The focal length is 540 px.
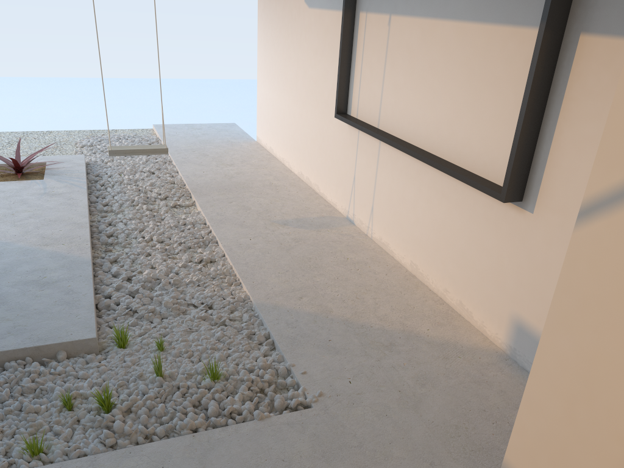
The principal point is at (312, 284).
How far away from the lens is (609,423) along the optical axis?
1191 mm

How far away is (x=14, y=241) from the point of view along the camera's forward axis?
3427mm

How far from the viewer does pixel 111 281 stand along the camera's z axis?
3143 millimetres

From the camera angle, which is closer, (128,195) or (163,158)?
(128,195)

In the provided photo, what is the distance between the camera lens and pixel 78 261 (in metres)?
3.22

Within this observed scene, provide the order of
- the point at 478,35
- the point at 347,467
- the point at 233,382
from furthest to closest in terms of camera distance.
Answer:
the point at 478,35 → the point at 233,382 → the point at 347,467

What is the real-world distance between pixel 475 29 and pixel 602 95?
0.84m

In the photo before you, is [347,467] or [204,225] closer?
[347,467]

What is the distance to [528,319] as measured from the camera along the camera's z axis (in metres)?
2.54

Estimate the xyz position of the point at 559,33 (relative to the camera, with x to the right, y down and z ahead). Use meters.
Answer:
(0.99, -1.00, 2.15)

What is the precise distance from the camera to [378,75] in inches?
139

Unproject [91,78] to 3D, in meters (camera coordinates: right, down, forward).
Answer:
(-5.99, -5.60, 14.63)

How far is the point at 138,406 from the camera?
2204 mm

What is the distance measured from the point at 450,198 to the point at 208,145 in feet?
12.6

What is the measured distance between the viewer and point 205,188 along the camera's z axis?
4.75 metres

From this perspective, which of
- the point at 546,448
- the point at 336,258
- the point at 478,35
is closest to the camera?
the point at 546,448

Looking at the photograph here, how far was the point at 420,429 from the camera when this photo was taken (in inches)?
86.4

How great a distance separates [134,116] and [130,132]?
4.35 metres

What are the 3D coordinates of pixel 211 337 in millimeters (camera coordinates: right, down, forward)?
(-513, 270, 2734)

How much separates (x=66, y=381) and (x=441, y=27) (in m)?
2.56

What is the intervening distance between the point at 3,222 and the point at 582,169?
355cm

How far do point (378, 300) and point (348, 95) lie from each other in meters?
1.70

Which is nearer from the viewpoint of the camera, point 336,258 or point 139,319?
point 139,319
